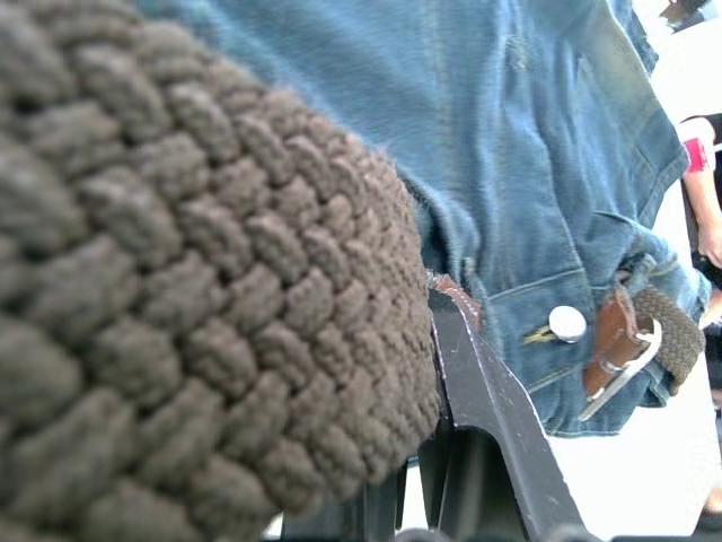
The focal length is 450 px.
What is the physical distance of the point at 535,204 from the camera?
216mm

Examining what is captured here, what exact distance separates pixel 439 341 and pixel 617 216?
24.9 cm

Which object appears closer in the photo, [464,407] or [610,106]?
[464,407]

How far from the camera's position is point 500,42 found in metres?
0.208

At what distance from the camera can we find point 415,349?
0.205 ft

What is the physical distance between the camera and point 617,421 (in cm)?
26.0

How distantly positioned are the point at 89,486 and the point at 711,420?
620 mm

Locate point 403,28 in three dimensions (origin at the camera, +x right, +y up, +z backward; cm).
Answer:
(1.8, 9.1, -16.7)

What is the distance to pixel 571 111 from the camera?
0.262 metres

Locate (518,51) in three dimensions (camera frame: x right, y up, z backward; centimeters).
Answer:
(8.2, 11.0, -22.1)

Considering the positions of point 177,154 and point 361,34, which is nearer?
point 177,154

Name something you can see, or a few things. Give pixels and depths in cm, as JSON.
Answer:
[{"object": "buckle", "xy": [633, 363], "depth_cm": 22.5}, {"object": "metal button", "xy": [565, 323], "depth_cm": 22.3}]

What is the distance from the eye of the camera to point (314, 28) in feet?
0.451

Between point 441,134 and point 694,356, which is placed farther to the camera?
point 694,356

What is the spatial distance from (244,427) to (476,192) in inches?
6.25

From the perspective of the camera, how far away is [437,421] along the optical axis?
0.205 feet

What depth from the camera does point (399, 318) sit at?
6.0 centimetres

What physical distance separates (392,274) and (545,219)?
18.5 cm
